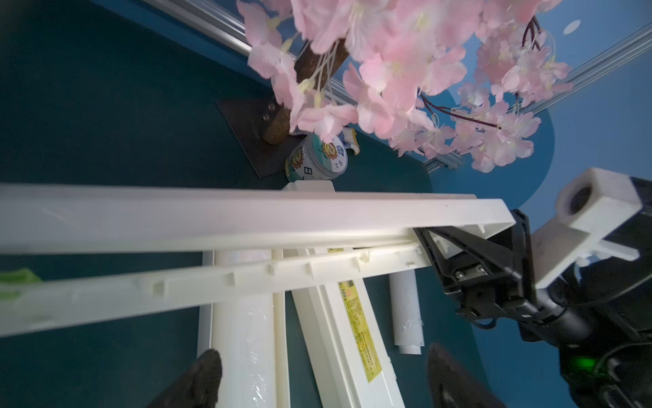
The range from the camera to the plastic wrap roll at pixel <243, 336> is 9.2 inches.
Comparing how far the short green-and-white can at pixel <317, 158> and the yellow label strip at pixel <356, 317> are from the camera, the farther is the short green-and-white can.
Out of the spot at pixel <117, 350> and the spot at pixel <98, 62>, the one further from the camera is the spot at pixel <98, 62>.
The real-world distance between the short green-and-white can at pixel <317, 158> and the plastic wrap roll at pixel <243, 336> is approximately 9.3 inches.
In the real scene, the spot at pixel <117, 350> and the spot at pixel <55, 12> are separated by 15.0 inches, point to point.
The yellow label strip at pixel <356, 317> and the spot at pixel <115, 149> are 13.9 inches apart.
